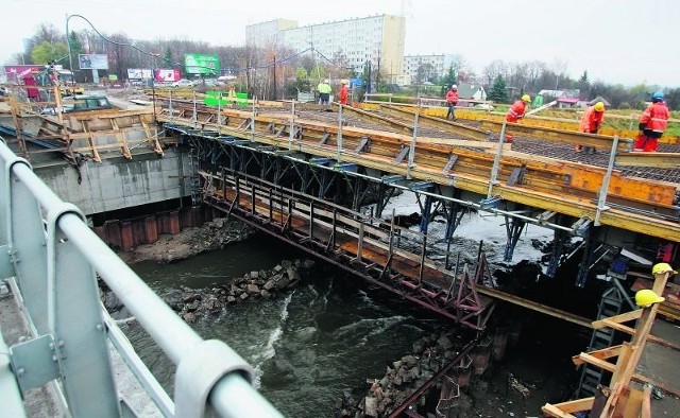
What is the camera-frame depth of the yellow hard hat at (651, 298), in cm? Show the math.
Opposite edges: (635, 304), (664, 297)
Real size parallel to the image plane ≈ 36.4 cm
Apparent size = √((664 − 635)² + (304 − 297)²) = 30 px
Focal length ≈ 450 px
Depth = focal length × real size ÷ apparent size = 450 × 36.4 ÷ 30 = 546.0 cm
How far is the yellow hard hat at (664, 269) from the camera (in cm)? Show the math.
Opposite edges: (651, 273), (677, 271)
Real size parallel to the image plane ≈ 37.8 cm
Apparent size = √((677 − 651)² + (273 − 271)²) = 26 px
Depth = focal length × real size ÷ apparent size = 450 × 37.8 ÷ 26 = 654.2 cm
